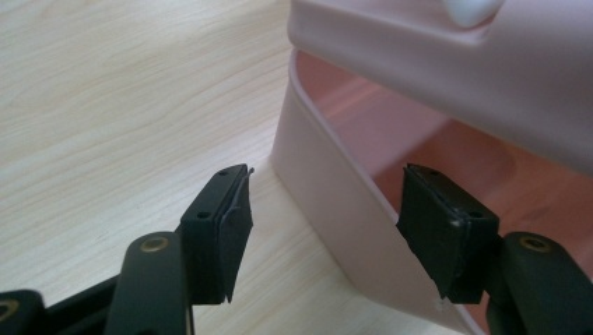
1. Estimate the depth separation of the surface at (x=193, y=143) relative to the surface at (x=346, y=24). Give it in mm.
141 millimeters
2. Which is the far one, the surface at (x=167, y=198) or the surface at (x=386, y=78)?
The surface at (x=167, y=198)
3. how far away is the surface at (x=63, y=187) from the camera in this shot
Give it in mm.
212 millimeters
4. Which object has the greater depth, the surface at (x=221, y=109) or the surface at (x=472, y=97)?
The surface at (x=221, y=109)
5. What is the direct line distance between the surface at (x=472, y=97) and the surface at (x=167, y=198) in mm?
208 millimeters
